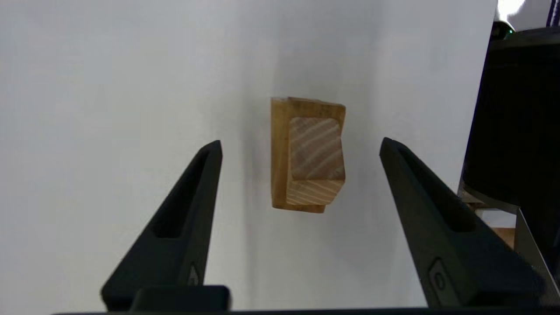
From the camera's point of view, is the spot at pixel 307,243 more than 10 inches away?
No.
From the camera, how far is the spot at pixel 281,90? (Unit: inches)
7.0 inches.
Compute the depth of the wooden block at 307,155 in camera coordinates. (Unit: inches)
4.8 inches.
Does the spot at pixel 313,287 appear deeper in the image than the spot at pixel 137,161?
Yes.
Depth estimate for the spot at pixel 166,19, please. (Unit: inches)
6.3 inches.
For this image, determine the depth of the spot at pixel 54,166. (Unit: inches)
7.2 inches.
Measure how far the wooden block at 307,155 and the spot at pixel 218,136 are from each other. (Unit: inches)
3.2 inches.
